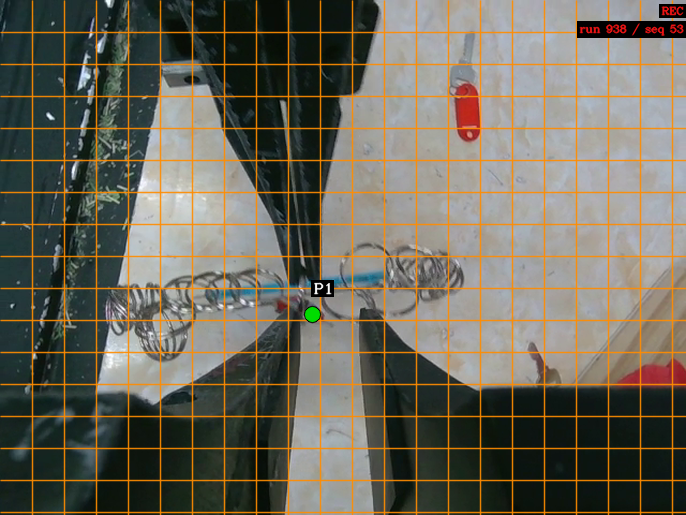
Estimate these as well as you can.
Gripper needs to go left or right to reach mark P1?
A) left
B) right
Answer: A
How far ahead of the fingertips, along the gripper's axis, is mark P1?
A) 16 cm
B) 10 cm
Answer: B
